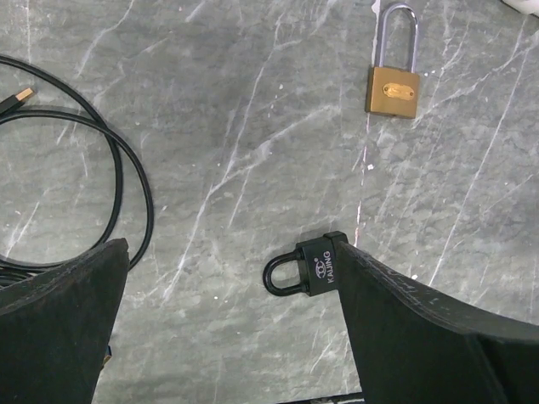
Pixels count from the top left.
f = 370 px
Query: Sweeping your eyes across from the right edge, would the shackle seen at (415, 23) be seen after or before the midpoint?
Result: before
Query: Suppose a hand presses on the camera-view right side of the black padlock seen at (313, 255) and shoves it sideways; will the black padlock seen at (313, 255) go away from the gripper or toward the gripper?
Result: toward the gripper
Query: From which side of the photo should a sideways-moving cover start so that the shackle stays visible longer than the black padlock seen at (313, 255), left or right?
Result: left
